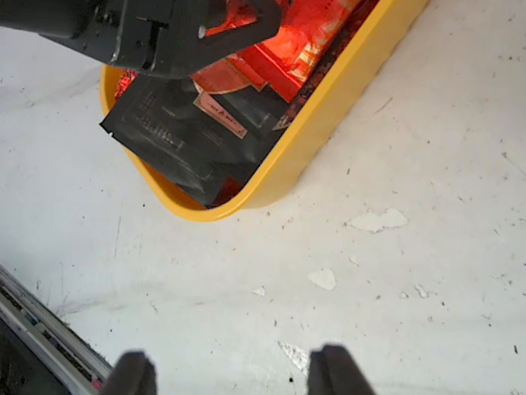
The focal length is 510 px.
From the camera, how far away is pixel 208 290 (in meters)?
0.37

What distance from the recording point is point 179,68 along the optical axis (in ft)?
0.69

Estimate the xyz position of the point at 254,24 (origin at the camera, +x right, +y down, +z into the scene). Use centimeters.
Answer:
(-0.5, -8.2, 24.7)

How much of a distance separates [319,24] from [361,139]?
0.252 ft

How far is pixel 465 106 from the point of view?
29.0 cm

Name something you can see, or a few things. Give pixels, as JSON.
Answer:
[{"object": "storage box", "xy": [380, 49]}]

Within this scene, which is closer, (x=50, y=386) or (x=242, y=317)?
(x=242, y=317)

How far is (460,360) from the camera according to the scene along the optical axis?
0.29m

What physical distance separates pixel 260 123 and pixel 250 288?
10.9 cm

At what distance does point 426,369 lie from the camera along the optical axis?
0.976 ft

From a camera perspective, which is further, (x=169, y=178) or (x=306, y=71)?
(x=169, y=178)

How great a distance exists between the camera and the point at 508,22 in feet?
0.92

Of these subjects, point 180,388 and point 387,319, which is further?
point 180,388

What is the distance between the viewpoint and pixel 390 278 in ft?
1.01

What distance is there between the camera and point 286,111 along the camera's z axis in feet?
0.98

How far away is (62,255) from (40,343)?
7.0 centimetres

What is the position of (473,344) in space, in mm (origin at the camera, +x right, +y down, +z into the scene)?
(105, 65, 286)

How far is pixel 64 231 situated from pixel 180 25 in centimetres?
30.6
